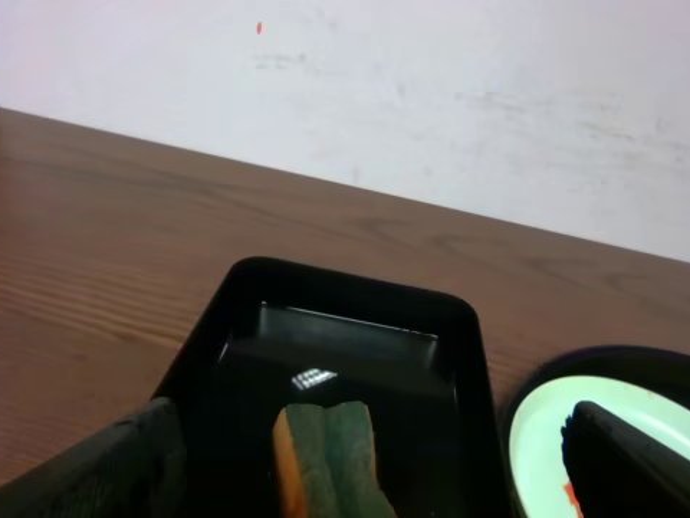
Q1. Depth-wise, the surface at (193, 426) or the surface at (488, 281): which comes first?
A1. the surface at (193, 426)

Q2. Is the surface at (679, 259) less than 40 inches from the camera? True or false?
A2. true

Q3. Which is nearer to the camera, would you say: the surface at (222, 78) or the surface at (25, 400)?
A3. the surface at (25, 400)

